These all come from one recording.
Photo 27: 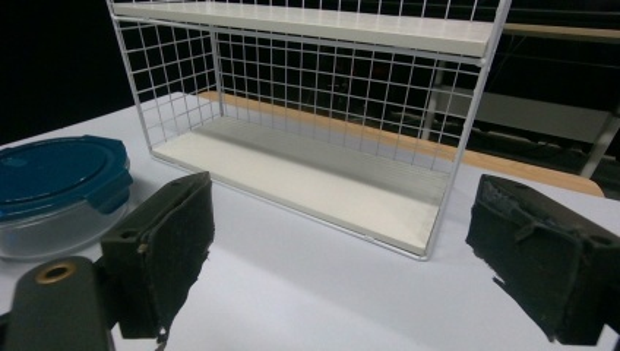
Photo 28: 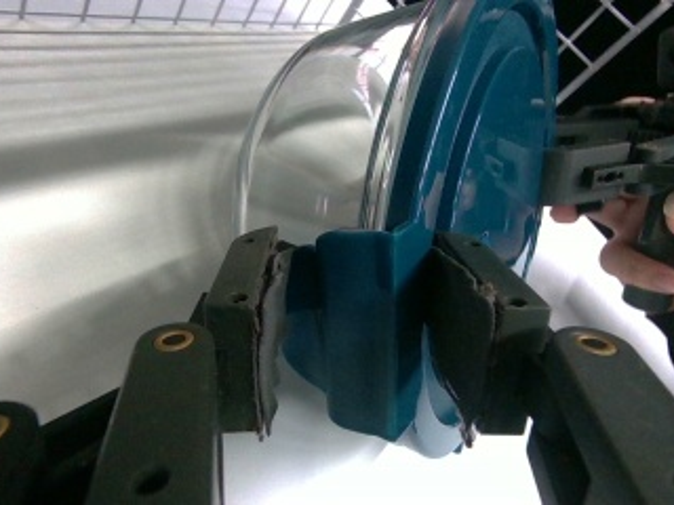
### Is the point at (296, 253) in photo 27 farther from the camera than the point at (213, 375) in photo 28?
Yep

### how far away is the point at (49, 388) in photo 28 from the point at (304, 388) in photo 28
9.0 centimeters

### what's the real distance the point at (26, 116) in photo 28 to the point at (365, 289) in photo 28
14.2 centimeters

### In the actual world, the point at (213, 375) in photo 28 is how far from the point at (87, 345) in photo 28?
8.6 centimeters

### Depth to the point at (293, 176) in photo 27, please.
41.1 centimeters

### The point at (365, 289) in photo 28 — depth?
9.5 centimeters

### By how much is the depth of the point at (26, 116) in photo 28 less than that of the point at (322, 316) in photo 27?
10.0 centimeters

